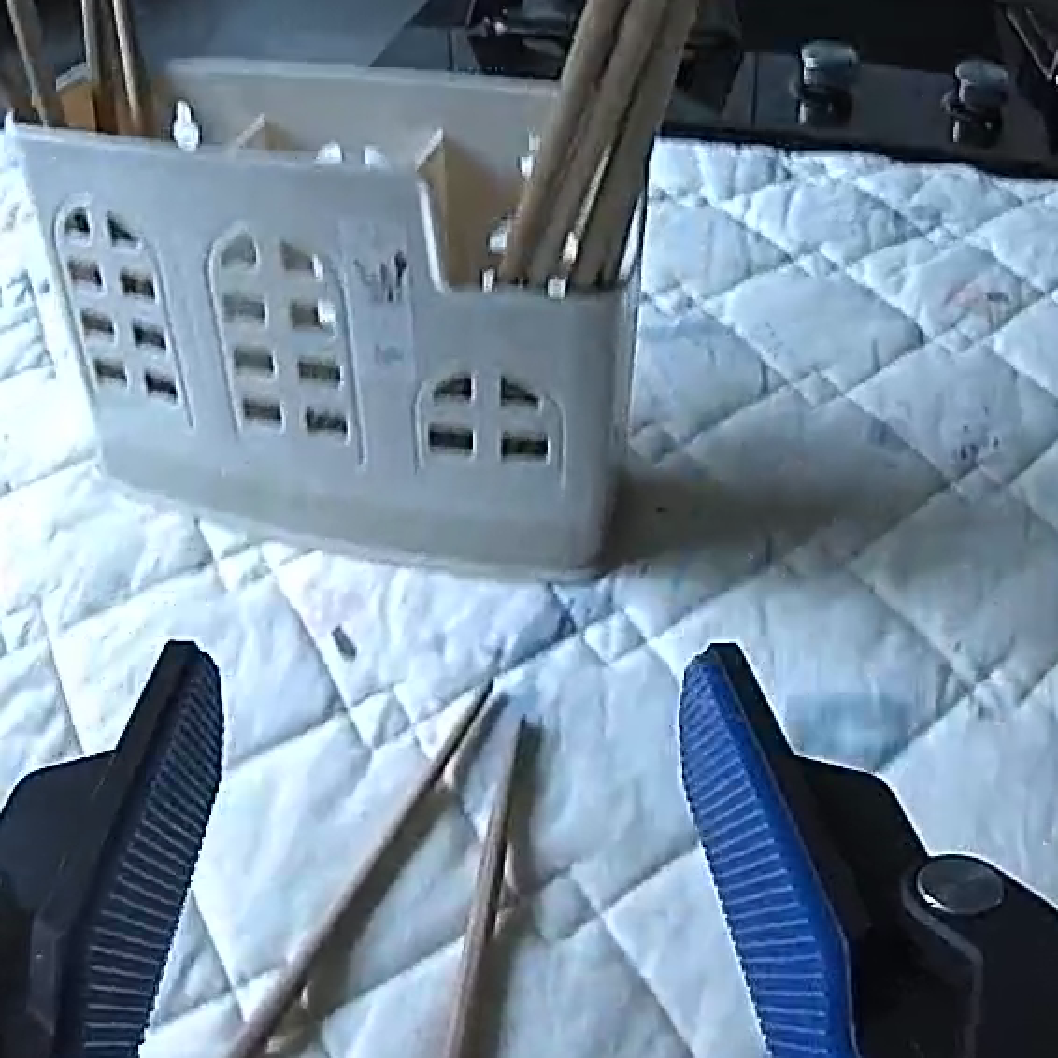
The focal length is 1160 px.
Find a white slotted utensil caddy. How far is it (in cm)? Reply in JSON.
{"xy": [283, 337], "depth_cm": 33.5}
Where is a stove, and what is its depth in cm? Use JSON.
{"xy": [1053, 68], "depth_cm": 73.3}
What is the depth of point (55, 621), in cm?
35.6
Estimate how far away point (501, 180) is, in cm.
35.0
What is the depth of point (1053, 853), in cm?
26.2
